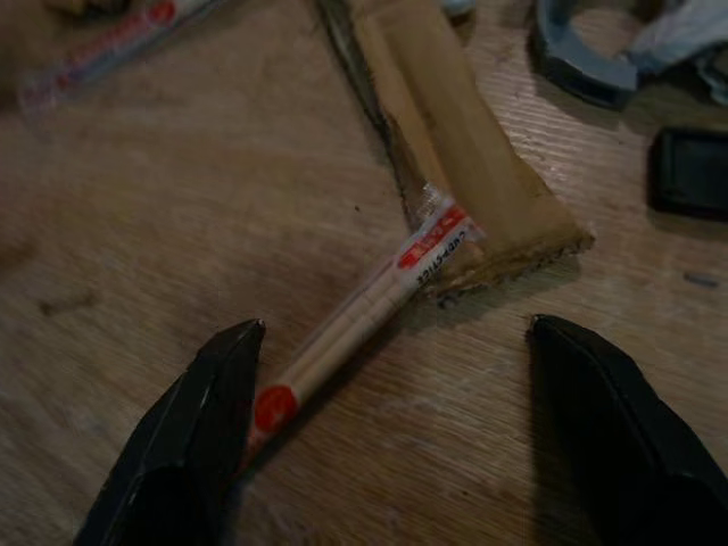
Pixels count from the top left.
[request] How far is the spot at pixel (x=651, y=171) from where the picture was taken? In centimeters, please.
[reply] About 10.9 cm.
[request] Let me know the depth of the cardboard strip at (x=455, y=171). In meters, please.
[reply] About 0.109 m.
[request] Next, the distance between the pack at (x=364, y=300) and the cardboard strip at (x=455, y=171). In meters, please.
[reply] About 0.038 m.
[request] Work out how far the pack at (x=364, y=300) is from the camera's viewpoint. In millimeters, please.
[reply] About 101 mm.
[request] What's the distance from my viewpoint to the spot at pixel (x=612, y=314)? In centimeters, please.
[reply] About 10.5 cm.
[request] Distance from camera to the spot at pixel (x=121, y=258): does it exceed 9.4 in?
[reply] Nope.
